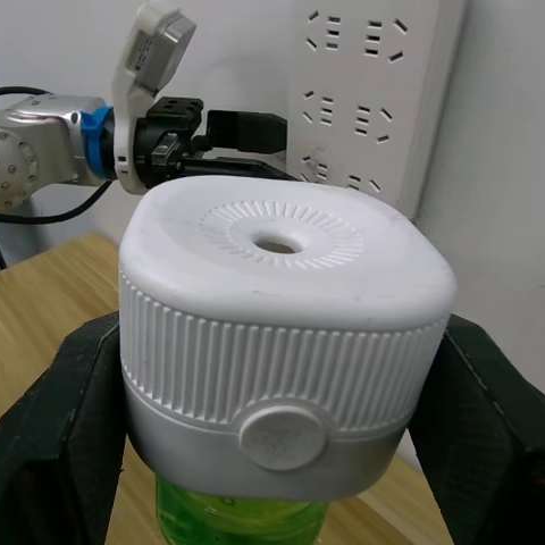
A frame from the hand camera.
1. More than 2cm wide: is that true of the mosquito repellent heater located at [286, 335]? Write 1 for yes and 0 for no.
1
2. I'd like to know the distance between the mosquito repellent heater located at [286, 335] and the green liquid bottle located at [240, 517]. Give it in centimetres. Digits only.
4.3
